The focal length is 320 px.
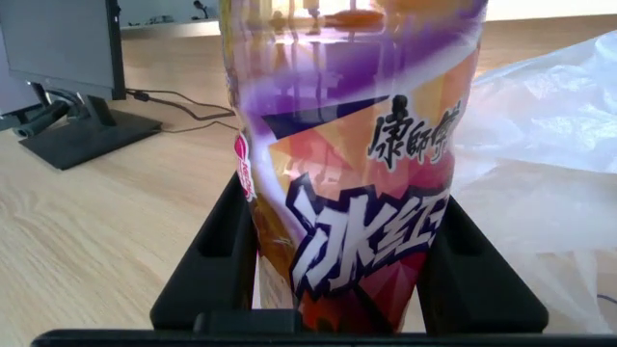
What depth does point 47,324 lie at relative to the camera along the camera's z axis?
0.773 feet

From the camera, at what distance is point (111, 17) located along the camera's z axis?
1.247 ft
